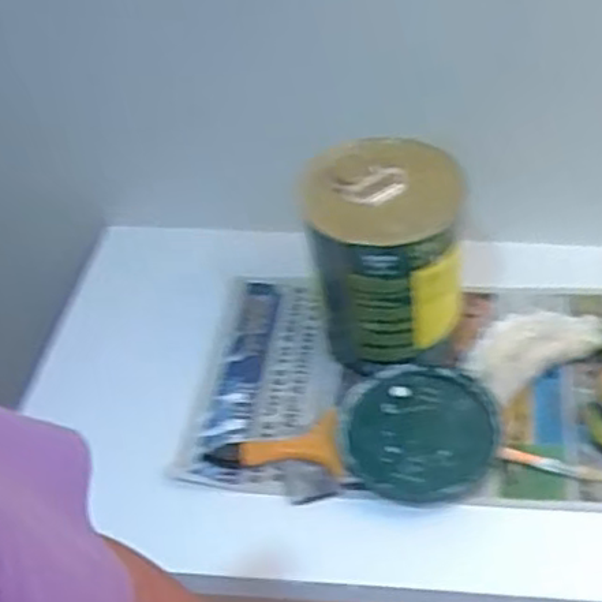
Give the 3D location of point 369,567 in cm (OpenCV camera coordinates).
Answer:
(6.2, 24.7, 73.2)

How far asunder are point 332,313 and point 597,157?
0.336 meters

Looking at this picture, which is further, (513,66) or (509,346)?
(509,346)

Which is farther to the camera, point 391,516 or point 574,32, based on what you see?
point 391,516

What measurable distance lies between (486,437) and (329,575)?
20.3 cm

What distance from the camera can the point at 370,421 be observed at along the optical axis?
827mm

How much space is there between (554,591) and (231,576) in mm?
303

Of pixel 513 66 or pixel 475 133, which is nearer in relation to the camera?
pixel 513 66

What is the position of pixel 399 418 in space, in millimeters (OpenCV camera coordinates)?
(101, 120, 827)

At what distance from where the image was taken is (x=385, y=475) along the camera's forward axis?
0.776 metres

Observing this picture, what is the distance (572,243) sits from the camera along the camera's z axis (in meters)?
1.009

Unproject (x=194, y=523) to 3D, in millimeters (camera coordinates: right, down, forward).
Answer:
(-103, 216, 788)

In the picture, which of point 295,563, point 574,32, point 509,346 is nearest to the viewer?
point 574,32

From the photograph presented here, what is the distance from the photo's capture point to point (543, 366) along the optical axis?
33.54 inches

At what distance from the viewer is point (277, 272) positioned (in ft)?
3.405

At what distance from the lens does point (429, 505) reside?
0.761 meters

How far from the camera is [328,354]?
3.013ft

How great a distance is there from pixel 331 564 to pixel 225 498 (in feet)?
0.423

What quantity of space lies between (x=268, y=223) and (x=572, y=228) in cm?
36.8

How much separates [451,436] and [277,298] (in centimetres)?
29.3

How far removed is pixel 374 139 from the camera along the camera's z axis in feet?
2.719

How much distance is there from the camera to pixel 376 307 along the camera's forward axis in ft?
2.662

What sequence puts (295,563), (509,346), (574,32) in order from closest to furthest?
(574,32) → (295,563) → (509,346)
